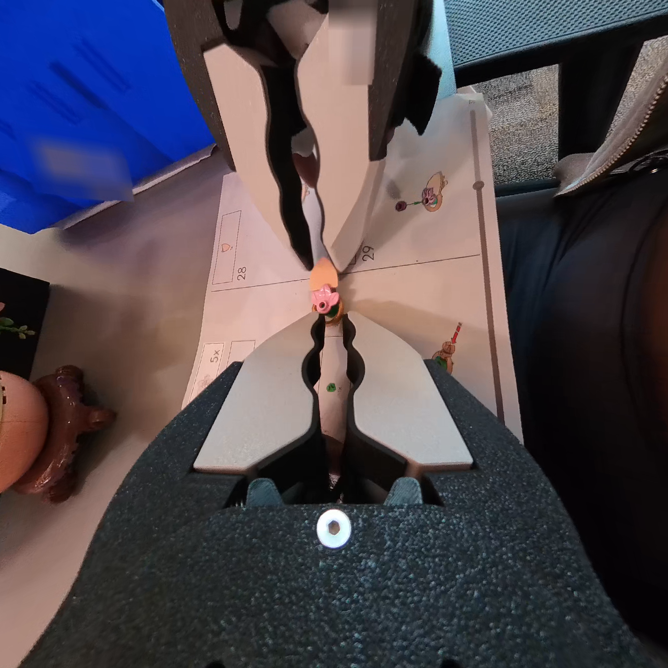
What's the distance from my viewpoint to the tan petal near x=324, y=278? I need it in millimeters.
150 mm

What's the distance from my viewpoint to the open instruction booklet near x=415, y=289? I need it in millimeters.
139 mm

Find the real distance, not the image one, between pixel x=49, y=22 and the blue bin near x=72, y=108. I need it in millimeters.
49 mm

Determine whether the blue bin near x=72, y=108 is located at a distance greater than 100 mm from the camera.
yes

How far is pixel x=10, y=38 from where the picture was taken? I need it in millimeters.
142 mm

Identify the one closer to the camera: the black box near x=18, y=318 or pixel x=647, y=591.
pixel x=647, y=591

